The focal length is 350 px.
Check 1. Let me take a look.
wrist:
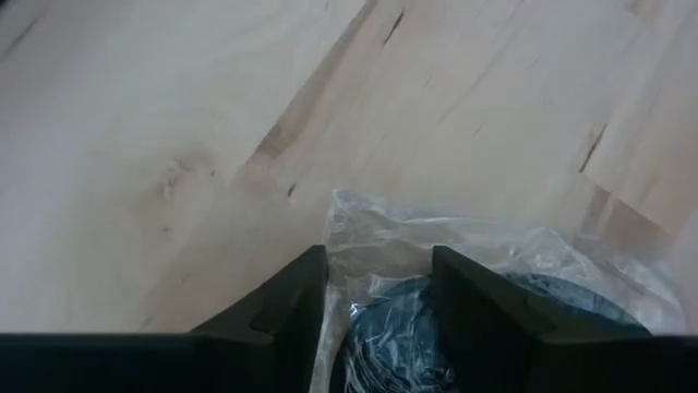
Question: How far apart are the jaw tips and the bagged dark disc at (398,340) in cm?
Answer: Looks like 2.3cm.

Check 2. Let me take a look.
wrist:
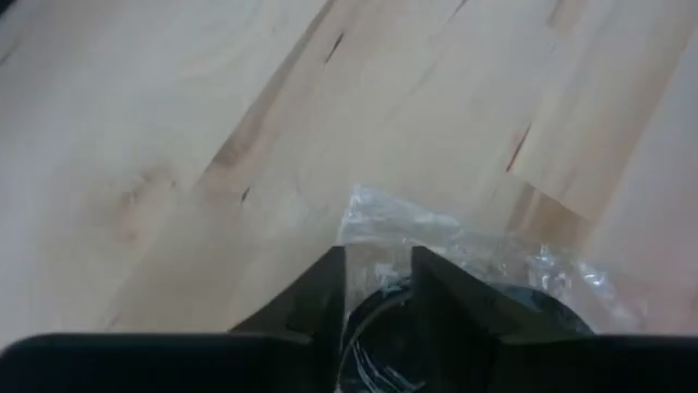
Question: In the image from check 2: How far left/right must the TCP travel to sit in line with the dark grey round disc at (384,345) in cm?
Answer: Should be 0.1cm right.

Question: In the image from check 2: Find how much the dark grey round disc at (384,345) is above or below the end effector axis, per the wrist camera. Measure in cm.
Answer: Estimate: 3.0cm down.

